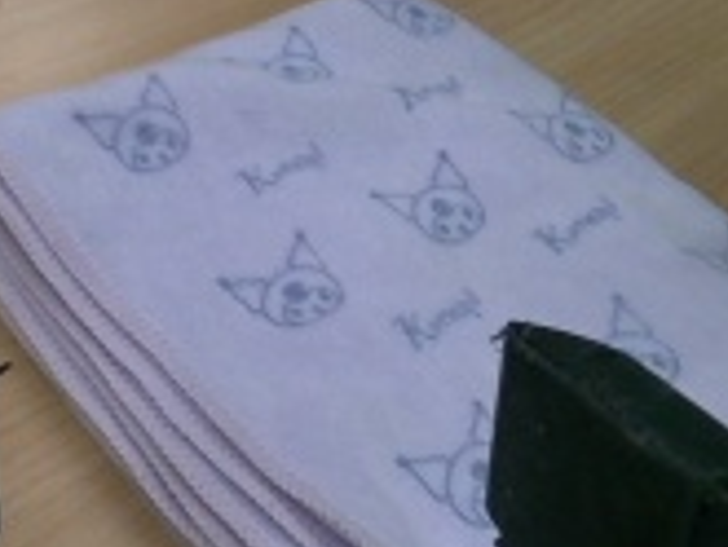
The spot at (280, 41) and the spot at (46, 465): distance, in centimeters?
Roughly 14.1 centimeters in a straight line.

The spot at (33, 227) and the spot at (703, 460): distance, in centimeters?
Roughly 17.4 centimeters in a straight line.

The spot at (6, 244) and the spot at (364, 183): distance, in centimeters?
Roughly 9.4 centimeters in a straight line.

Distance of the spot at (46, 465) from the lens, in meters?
Estimated at 0.210 meters.

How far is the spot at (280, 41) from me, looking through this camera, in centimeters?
I'd estimate 28.2 centimeters.

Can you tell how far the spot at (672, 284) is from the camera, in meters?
The spot at (672, 284) sits about 0.260 meters away.

